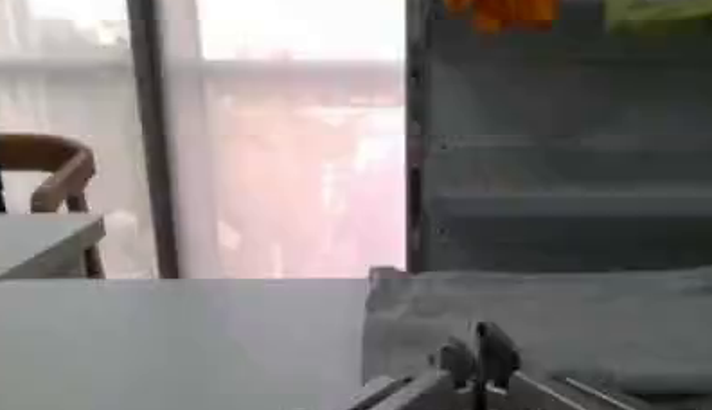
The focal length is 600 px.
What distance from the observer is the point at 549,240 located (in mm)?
1378

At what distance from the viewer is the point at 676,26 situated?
915 millimetres

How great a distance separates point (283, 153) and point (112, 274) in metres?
0.642

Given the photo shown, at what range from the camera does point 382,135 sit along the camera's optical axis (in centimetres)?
159.7

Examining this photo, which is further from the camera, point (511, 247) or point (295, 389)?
point (511, 247)

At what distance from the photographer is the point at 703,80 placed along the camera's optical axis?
4.214ft

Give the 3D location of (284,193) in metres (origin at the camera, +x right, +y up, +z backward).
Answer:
(-0.189, 0.032, -1.684)

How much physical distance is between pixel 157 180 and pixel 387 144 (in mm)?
645

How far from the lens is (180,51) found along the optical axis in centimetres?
164.1

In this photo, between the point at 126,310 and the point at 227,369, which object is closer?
the point at 227,369

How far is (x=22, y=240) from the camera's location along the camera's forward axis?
63.6 centimetres

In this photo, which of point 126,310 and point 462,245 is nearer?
point 126,310

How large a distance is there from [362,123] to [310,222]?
316 millimetres

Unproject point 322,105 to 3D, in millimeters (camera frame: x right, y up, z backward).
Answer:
(-82, 264, -1606)

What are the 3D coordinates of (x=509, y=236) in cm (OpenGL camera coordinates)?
(36.9, -7.5, -138.6)

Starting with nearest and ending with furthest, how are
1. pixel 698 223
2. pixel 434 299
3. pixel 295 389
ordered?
pixel 295 389
pixel 434 299
pixel 698 223

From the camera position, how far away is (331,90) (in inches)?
62.69

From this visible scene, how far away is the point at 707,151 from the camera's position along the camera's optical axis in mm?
1309

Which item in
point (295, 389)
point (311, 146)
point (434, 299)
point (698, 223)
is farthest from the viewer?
point (311, 146)

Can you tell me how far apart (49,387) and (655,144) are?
133.7cm

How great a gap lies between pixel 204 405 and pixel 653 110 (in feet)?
4.242

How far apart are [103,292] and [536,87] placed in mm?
1085

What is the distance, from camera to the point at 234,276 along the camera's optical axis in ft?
5.813
